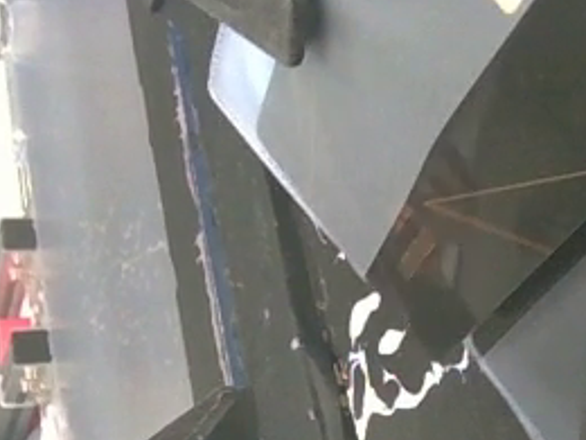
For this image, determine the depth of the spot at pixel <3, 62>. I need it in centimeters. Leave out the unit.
107.3

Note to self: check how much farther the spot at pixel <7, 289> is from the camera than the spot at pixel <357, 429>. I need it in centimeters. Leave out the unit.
64.8

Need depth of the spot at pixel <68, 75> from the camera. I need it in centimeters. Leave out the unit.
73.8

